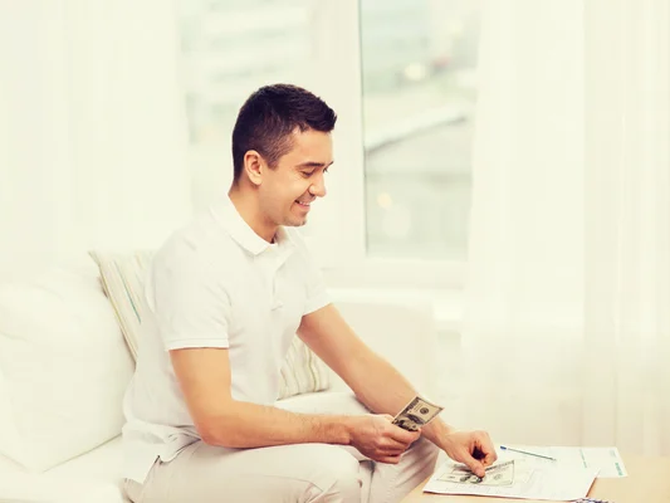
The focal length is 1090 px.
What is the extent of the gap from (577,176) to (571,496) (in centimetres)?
125

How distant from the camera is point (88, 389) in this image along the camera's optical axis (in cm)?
238

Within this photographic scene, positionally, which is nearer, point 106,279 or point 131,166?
point 106,279

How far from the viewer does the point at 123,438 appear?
2.19 metres

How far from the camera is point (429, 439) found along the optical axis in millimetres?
2222

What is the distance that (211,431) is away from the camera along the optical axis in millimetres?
1985

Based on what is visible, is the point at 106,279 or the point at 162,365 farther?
the point at 106,279

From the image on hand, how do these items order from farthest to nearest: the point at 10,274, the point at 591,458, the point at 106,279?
the point at 10,274
the point at 106,279
the point at 591,458

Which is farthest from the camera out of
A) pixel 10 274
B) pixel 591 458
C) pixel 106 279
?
pixel 10 274

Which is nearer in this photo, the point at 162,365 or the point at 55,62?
the point at 162,365

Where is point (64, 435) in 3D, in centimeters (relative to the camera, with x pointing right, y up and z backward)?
(-57, -39, -232)

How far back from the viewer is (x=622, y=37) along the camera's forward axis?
2.80m

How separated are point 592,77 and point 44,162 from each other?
1.55m

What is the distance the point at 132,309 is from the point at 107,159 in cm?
98

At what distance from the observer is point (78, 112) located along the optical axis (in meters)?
3.30

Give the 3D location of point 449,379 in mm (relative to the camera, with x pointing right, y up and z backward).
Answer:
(339, -378, -3230)

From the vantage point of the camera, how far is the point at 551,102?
292 cm

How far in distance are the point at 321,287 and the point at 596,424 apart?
1007 mm

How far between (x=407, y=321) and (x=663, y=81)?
35.3 inches

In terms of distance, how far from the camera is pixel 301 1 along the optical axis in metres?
3.52

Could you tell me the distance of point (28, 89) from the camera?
10.1ft

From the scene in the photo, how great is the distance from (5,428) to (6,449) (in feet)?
0.16

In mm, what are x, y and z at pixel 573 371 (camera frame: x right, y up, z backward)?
(659, -331, -3007)
